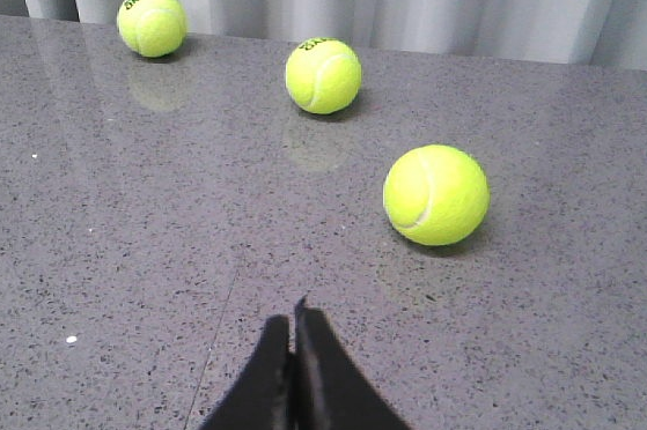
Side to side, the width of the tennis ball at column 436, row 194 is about seven centimetres.
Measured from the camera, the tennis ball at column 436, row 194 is thirty-five centimetres away.
